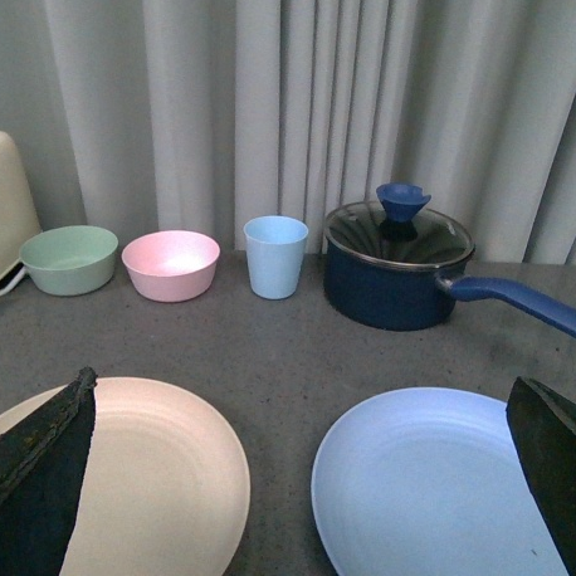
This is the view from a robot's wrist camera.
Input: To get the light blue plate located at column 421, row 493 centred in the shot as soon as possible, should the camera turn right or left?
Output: right
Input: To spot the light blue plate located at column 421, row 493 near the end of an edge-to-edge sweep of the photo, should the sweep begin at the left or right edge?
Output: left
